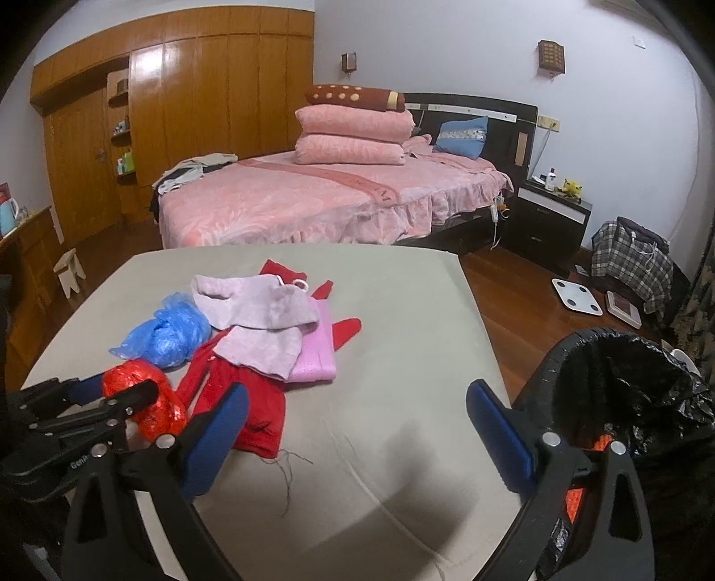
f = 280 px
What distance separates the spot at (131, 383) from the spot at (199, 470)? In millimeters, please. Roughly 152 mm.
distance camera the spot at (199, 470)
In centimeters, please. Roughly 6.2 cm.
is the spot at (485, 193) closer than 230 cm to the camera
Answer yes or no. Yes.
